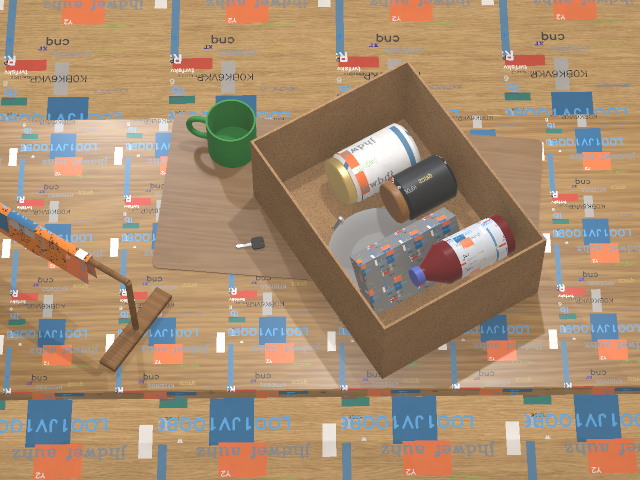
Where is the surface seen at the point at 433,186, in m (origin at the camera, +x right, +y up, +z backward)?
(0.184, 0.087, -3.497)

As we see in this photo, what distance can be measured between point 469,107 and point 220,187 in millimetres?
1329

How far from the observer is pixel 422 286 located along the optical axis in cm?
345.6

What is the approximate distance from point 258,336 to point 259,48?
1.552 meters

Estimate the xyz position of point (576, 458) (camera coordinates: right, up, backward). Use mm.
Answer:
(523, -445, -4393)

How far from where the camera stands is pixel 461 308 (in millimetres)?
3383

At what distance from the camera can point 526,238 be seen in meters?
3.423

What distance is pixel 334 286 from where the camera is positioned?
3.418 m

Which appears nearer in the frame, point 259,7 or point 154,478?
point 154,478

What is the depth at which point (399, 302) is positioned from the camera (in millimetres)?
3447

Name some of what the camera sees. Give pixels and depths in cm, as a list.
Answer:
- jar [418, 189]: 349.0 cm
- box [397, 258]: 341.1 cm

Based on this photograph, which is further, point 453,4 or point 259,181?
point 453,4

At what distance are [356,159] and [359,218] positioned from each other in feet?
0.330

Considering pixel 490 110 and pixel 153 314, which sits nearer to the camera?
pixel 153 314

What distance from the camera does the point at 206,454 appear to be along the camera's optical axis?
14.441 feet

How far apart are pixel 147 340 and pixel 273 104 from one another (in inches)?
57.02

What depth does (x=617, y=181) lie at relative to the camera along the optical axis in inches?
142.21

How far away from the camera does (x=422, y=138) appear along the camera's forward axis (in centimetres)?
363.7
